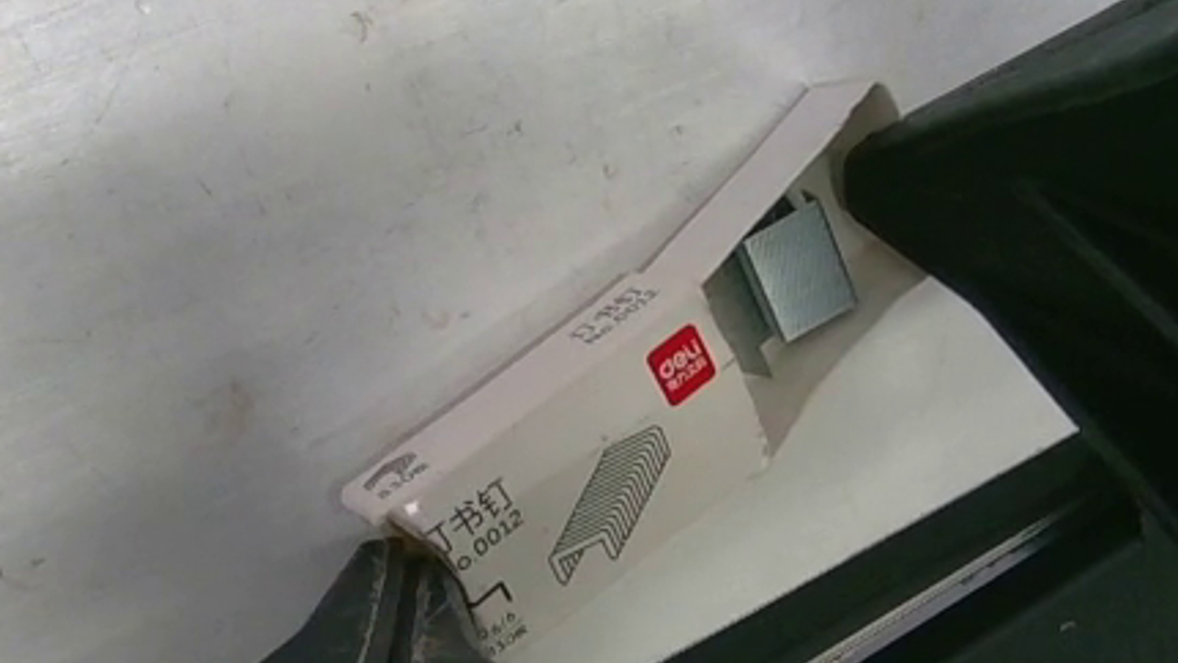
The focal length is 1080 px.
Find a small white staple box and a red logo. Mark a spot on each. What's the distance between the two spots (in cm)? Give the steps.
Small white staple box: at (595, 445), depth ~ 14.0 cm
Red logo: at (680, 363), depth ~ 14.3 cm
Offset in the image plane ~ 1.6 cm
Depth offset = 14.3 - 14.0 = 0.3 cm
Distance = sqrt(offset in the image plane**2 + depth offset**2) = sqrt(1.6**2 + 0.3**2) = 1.6 cm
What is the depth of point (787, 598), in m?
0.184
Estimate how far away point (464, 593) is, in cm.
13.6
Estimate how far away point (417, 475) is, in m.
0.137
